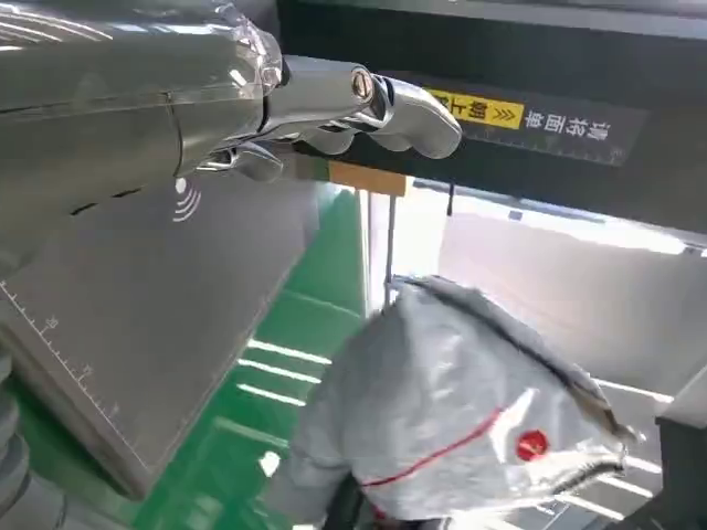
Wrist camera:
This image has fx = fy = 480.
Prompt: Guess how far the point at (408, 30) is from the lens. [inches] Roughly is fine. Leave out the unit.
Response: 14

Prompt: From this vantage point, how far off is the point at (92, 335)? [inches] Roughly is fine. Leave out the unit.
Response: 11

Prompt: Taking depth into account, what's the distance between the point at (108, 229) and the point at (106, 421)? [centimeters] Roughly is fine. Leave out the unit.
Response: 13

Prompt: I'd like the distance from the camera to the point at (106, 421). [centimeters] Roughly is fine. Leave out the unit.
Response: 31

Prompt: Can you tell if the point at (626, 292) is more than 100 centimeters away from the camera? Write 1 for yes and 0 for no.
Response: 1

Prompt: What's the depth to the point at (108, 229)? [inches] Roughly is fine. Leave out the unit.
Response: 11

